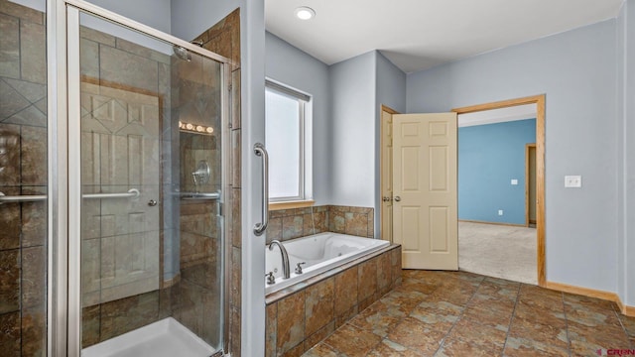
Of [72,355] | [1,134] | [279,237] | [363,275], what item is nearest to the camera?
[72,355]

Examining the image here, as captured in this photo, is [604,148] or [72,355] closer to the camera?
[72,355]

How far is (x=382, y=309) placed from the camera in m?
2.39

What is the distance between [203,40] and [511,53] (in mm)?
3213

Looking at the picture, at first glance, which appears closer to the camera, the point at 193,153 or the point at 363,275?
the point at 193,153

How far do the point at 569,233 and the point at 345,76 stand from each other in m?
2.86

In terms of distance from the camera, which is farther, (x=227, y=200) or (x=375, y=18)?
(x=375, y=18)

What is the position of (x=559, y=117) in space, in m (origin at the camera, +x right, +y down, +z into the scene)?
(2.43, -0.61, 2.88)

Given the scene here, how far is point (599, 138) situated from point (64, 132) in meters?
3.93

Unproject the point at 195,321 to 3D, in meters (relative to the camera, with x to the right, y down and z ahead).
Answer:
(-0.76, 0.90, 1.79)

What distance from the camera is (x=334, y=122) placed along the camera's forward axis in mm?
3586

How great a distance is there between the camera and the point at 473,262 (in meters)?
3.82

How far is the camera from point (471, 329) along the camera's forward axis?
6.81 ft

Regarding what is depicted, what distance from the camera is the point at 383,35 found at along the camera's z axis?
2945mm

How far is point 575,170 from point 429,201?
1402 millimetres

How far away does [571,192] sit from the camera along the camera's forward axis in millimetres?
2803

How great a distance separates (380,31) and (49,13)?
2576 mm

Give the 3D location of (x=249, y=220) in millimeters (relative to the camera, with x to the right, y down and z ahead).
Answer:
(-370, 230, 1559)

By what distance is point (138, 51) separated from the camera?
5.31 feet

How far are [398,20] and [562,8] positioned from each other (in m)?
1.39

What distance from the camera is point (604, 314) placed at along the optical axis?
7.56 feet

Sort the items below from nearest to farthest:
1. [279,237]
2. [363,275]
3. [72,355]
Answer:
1. [72,355]
2. [363,275]
3. [279,237]

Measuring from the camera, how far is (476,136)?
7.16 meters
